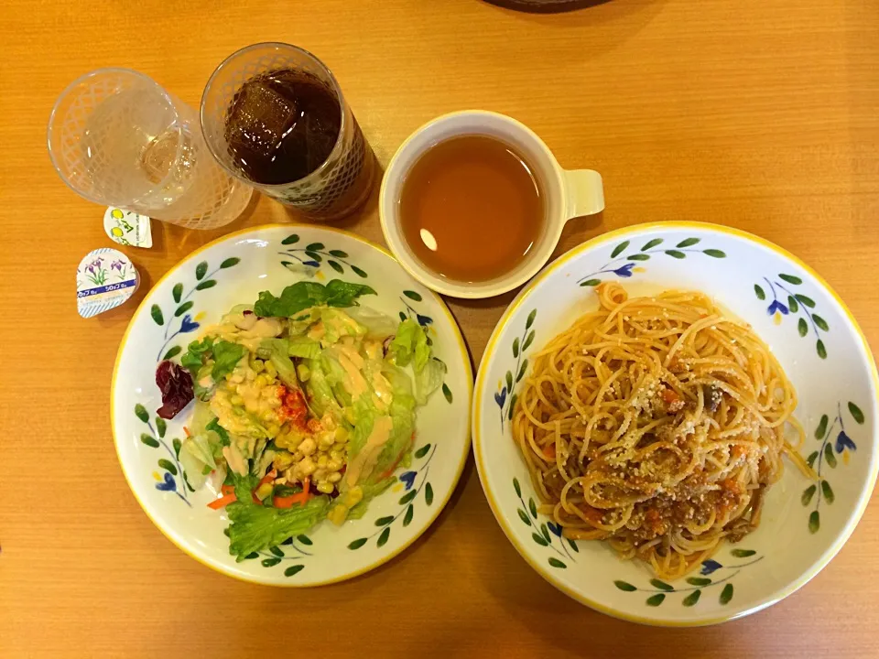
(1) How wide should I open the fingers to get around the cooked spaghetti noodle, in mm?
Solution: 143 millimeters.
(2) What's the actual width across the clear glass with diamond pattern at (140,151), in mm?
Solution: 71 millimeters.
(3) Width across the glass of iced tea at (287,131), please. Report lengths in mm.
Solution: 71 millimeters.
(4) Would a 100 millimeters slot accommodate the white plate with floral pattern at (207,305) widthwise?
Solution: Nope.
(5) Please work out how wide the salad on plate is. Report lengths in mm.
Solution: 160 millimeters.
